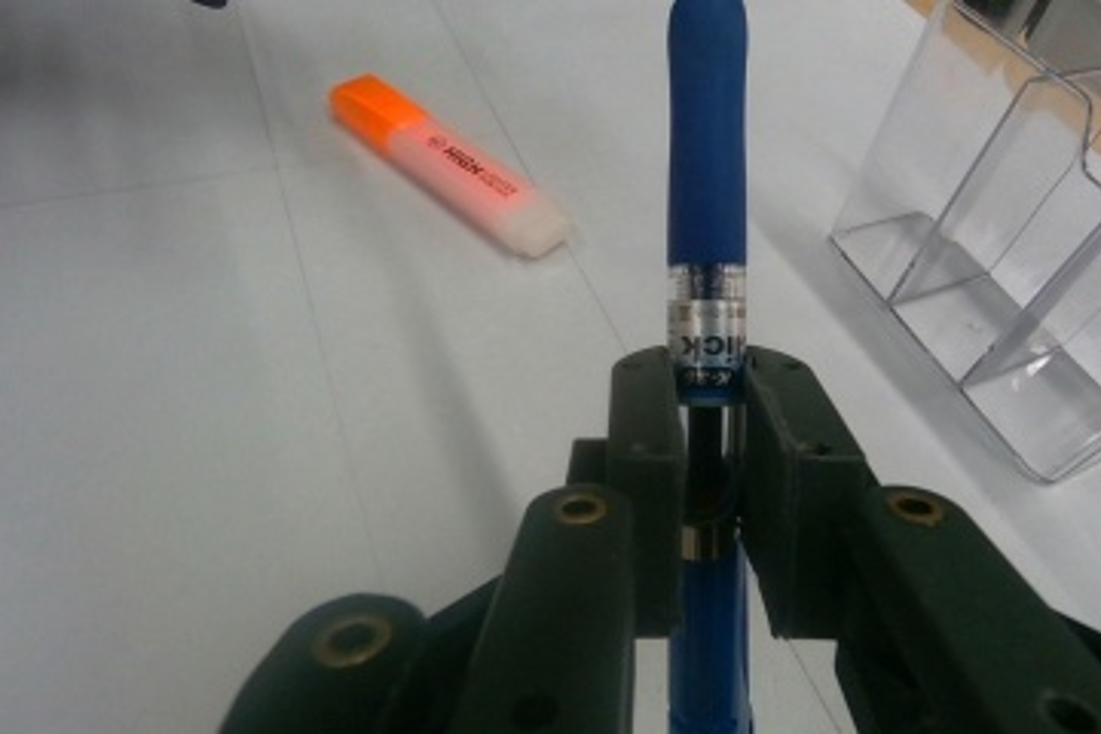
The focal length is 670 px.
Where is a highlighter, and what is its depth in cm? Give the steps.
Location: (454, 163)
Opposite edges: (429, 190), (466, 141)
Span in pixels = sqrt((466 - 429)^2 + (190 - 141)^2) = 61 px
Real span: about 2.4 cm
Distance from the camera = focal length * real span / span in pixels = 670 * 2.4 / 61 = 26.4 cm
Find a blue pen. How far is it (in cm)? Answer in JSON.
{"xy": [704, 151], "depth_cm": 9.5}
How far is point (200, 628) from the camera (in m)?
0.157
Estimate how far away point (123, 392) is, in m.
0.191
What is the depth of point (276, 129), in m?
0.269
